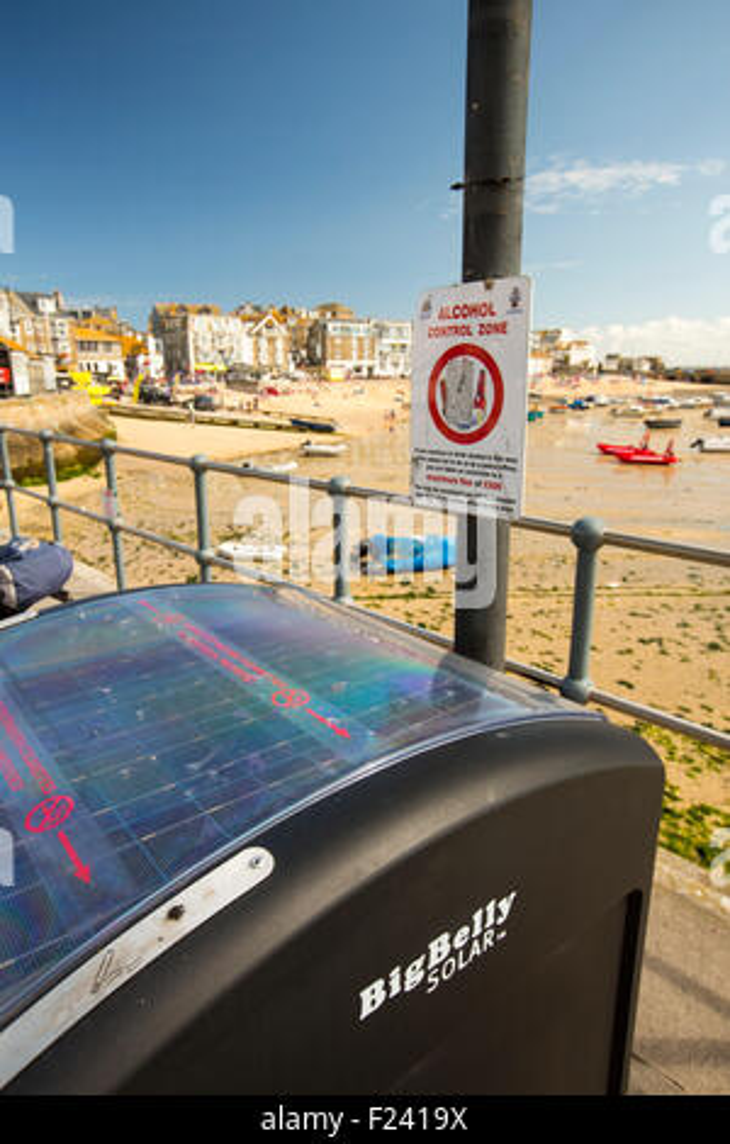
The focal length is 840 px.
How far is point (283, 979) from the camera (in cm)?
121.4
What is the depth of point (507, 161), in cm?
218.8
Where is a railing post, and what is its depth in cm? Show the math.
Pixel: (582, 609)
Edges: (575, 702), (590, 517)
Span in pixels = √((590 − 575)² + (702 − 517)²) = 186 px
Real span ≈ 60.0 cm
Depth = focal length × real span / span in pixels = 840 × 60.0 / 186 = 271.0 cm
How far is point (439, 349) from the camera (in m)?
2.513
